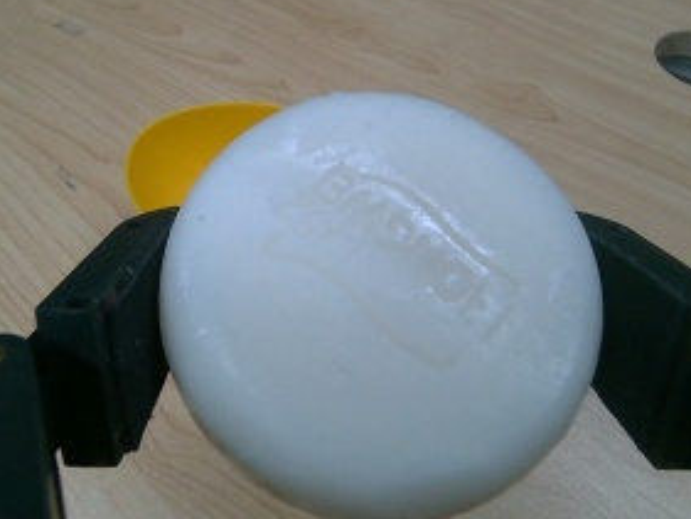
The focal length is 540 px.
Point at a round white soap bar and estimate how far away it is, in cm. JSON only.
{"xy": [382, 303], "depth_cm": 7.0}
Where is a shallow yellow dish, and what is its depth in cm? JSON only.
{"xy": [178, 143], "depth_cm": 20.8}
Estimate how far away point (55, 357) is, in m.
0.067
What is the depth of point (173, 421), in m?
0.196
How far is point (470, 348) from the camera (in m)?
0.069
